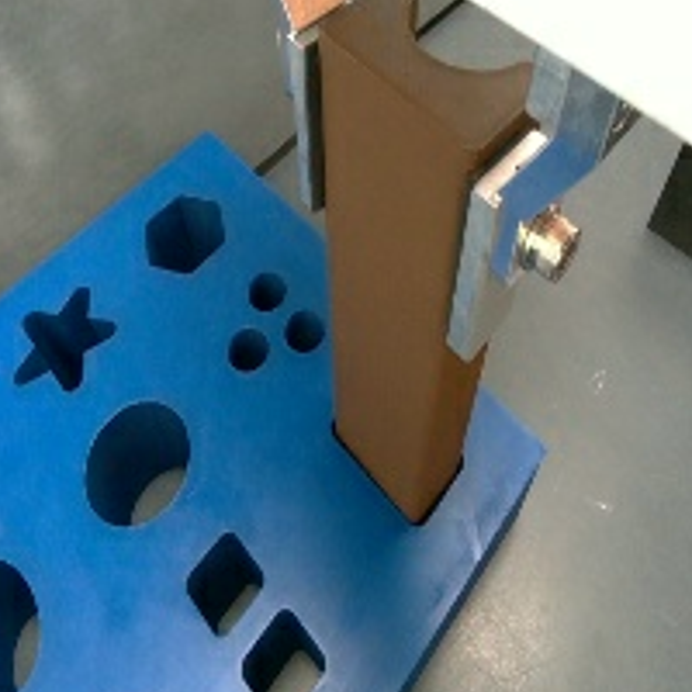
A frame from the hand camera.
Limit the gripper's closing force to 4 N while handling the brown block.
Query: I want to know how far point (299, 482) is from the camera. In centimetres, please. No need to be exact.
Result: Around 22 cm.
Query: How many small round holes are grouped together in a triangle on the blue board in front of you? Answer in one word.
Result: Three
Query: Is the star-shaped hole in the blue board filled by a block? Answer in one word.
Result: No
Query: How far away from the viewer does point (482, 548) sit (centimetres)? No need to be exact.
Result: 21 cm, roughly.
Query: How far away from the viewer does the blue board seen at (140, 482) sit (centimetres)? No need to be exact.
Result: It's 27 cm away.
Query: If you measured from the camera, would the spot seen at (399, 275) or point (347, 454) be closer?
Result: the spot seen at (399, 275)
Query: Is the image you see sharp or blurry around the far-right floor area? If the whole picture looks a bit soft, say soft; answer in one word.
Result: Soft
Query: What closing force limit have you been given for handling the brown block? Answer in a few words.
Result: 4 N
